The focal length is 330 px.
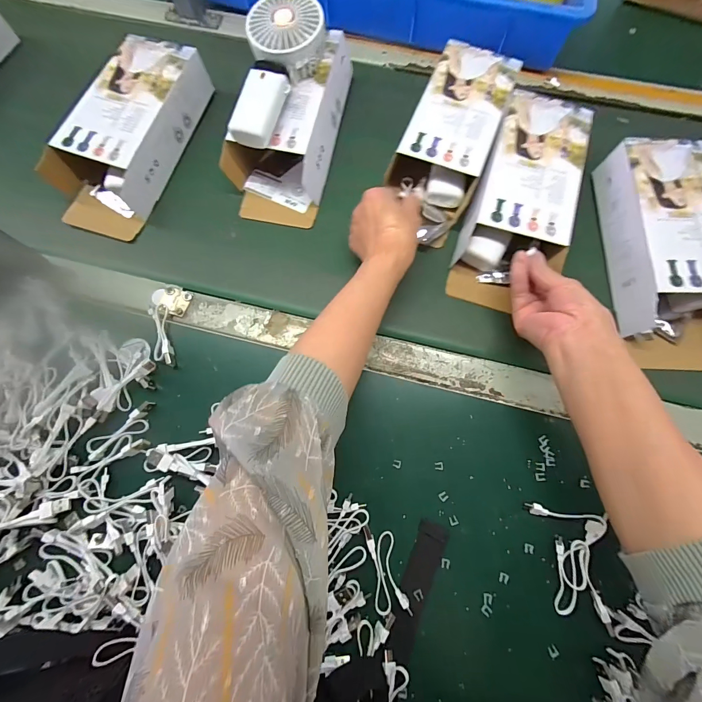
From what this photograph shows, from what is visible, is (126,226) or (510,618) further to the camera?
(126,226)

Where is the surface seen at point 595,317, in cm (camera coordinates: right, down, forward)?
(20.3, -2.8, 27.6)

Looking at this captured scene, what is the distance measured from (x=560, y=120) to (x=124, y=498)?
0.61 meters

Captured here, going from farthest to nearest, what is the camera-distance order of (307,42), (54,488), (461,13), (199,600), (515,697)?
(461,13) > (307,42) > (54,488) > (515,697) > (199,600)

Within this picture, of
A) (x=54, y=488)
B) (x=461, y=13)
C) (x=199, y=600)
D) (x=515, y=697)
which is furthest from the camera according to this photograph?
(x=461, y=13)

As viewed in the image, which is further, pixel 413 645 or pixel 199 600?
pixel 413 645

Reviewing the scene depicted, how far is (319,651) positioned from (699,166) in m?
0.57

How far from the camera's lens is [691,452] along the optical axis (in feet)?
0.78

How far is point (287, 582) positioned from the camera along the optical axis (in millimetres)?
165

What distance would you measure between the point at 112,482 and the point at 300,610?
257mm

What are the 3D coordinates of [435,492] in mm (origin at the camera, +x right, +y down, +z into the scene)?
(82, 137, 322)

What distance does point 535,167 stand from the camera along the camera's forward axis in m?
0.37

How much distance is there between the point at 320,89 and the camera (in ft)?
1.32

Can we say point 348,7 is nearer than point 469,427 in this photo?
No

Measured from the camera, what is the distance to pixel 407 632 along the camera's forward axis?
0.962 ft

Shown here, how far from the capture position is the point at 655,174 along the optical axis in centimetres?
36.1

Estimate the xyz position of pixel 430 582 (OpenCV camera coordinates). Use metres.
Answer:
(0.073, 0.211, 0.303)

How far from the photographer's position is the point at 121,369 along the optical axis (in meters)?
0.34

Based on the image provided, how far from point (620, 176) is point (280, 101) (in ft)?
1.30

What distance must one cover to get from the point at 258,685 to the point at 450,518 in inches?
8.95

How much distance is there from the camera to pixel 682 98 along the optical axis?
17.83 inches

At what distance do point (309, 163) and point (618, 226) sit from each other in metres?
0.36

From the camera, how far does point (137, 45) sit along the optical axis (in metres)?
0.42
